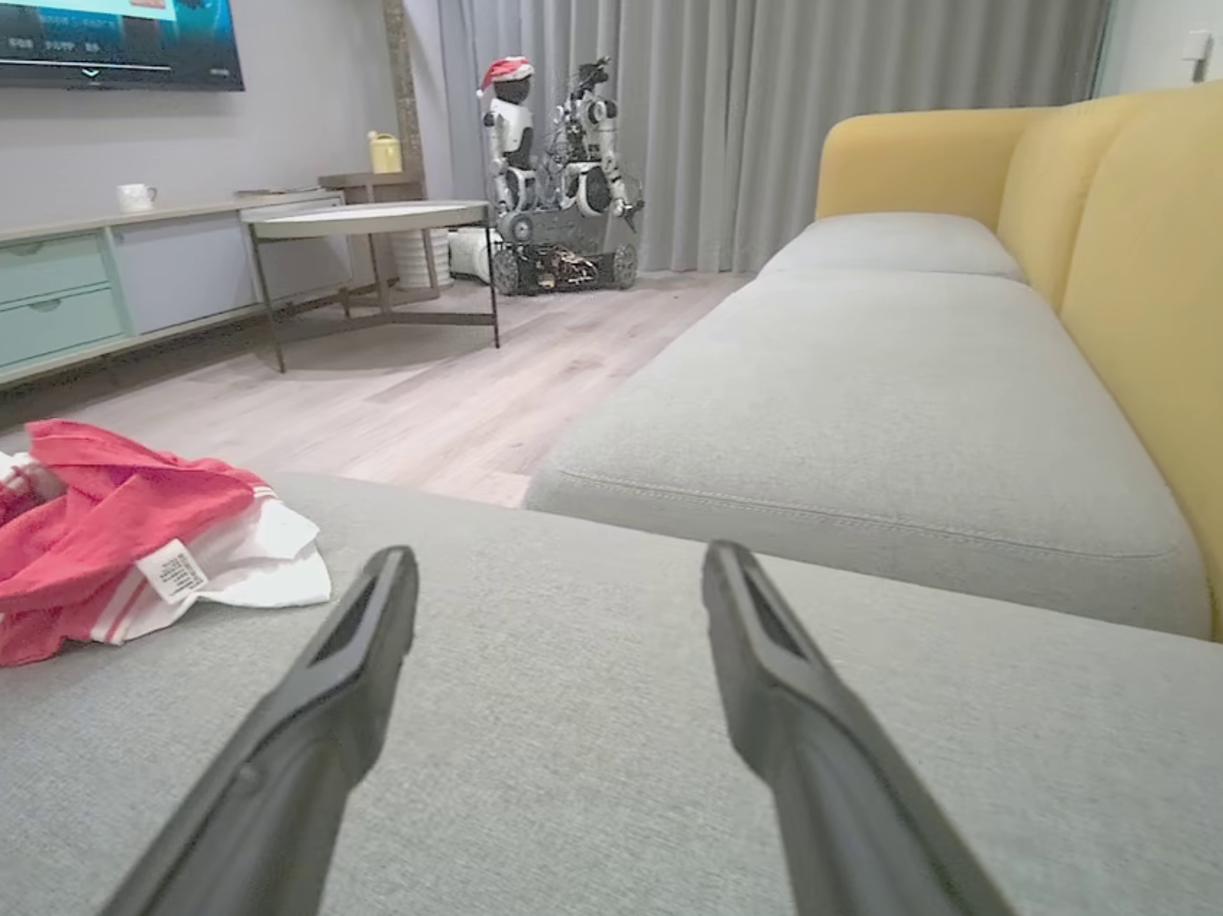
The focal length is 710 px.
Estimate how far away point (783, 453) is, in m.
0.64
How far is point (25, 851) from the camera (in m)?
0.28
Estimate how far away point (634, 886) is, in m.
0.24
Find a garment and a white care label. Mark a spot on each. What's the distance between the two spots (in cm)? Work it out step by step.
Garment: at (36, 528), depth ≈ 40.0 cm
White care label: at (172, 569), depth ≈ 40.5 cm
Difference in the image plane ≈ 8.0 cm
Depth difference = 40.5 − 40.0 = 0.5 cm
Distance = √(difference in the image plane² + depth difference²) = √(8.0² + 0.5²) = 8.0 cm
